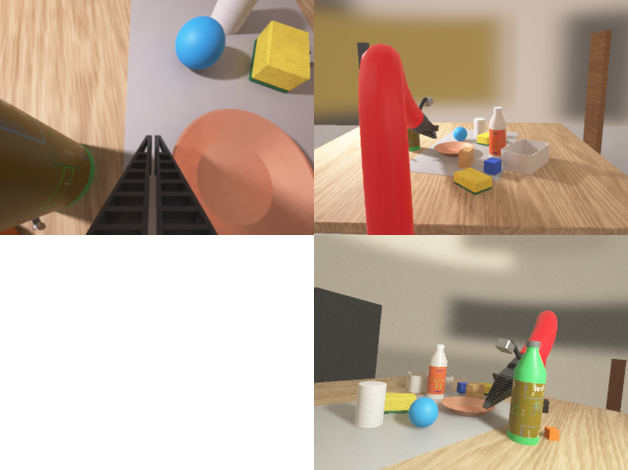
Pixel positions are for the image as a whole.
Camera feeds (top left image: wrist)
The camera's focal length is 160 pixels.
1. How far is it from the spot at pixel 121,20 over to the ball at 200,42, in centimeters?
15.0 centimeters
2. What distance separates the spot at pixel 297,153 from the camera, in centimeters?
17.1 centimeters
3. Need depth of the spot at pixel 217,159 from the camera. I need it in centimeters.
17.9 centimeters
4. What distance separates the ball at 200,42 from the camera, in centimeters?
17.5 centimeters
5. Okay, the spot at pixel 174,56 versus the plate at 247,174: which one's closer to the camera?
The plate at 247,174
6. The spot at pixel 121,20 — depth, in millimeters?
252 millimeters
